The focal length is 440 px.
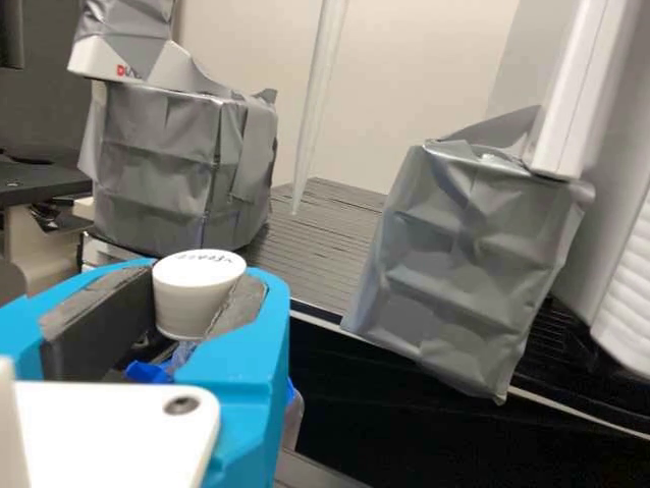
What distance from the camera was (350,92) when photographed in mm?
897

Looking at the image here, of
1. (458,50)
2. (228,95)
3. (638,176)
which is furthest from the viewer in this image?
(458,50)

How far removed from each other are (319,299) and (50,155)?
1.068 feet

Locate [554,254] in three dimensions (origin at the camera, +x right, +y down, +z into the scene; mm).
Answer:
(106, 5, 208)

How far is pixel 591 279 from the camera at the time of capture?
0.232 meters

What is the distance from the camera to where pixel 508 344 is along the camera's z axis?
22.6 centimetres

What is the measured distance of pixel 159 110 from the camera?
0.956ft

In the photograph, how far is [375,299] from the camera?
244mm

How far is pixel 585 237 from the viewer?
24.8cm

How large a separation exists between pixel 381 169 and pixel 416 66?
0.657ft

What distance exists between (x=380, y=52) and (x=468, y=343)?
757mm

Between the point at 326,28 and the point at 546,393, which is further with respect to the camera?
the point at 546,393

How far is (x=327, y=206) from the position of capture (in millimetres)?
606

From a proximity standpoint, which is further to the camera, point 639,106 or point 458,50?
point 458,50

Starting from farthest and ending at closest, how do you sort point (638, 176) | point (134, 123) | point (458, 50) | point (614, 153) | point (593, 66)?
point (458, 50) > point (134, 123) > point (614, 153) > point (638, 176) > point (593, 66)

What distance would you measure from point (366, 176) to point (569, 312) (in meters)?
0.688

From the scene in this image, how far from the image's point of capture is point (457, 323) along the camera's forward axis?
232mm

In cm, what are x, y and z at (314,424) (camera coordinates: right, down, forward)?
(-0.7, 12.5, 30.8)

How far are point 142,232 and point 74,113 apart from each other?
105.6 centimetres

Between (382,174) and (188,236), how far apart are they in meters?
0.649

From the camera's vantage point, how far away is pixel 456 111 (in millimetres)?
833

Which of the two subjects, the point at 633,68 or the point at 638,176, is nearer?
the point at 638,176

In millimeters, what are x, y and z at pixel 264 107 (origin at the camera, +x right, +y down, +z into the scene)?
(-48, -107, 349)
